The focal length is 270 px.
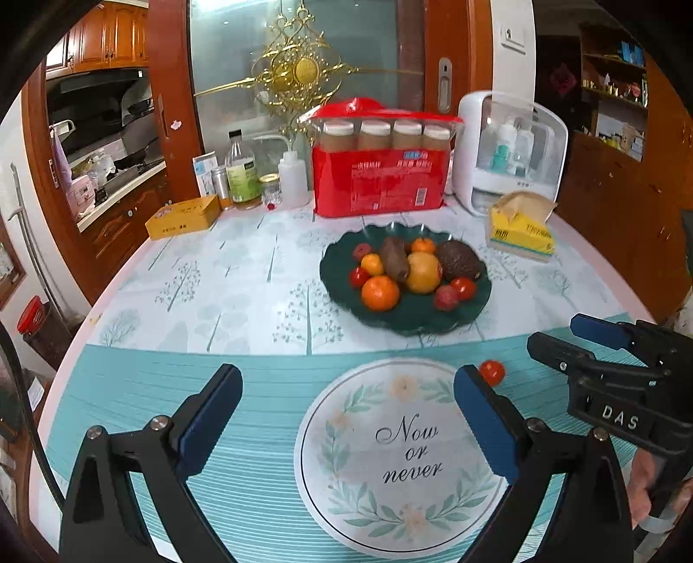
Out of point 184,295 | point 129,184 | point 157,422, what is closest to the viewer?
point 157,422

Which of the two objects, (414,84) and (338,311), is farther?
(414,84)

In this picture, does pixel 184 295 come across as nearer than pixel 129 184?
Yes

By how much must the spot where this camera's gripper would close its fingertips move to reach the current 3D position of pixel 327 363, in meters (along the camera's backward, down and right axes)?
(-0.148, 0.040, -0.018)

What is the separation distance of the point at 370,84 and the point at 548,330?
0.658 metres

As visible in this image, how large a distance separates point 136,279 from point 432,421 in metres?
0.550

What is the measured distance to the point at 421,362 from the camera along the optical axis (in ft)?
0.899

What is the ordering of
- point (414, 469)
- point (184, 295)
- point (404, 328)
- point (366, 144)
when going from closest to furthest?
point (414, 469), point (404, 328), point (184, 295), point (366, 144)

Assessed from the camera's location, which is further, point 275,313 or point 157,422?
point 275,313

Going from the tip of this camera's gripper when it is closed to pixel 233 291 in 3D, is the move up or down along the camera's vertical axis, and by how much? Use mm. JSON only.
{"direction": "up", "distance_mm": 38}

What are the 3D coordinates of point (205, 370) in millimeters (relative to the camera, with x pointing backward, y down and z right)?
(-269, 89, -162)

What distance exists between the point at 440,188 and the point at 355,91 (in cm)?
33.2

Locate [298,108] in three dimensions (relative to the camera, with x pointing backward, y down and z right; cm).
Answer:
(-54.2, -46.3, -11.6)

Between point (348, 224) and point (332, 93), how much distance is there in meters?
0.360

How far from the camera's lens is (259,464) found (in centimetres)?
19.5

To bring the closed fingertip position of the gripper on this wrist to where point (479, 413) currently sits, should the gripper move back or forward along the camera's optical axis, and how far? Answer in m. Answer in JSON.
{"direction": "back", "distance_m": 0.046}

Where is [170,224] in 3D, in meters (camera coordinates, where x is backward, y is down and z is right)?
(-0.512, -0.161, -0.408)

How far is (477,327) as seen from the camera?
0.305 meters

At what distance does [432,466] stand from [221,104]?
32.07 inches

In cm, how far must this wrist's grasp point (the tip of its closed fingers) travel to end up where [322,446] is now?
13.0

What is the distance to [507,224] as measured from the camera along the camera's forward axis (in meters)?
0.407

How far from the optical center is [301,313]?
334mm

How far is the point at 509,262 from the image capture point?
1.326 feet

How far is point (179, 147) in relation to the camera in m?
0.542

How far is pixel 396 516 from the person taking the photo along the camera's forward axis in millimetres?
158

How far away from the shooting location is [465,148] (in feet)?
1.538

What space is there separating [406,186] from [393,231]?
128 mm
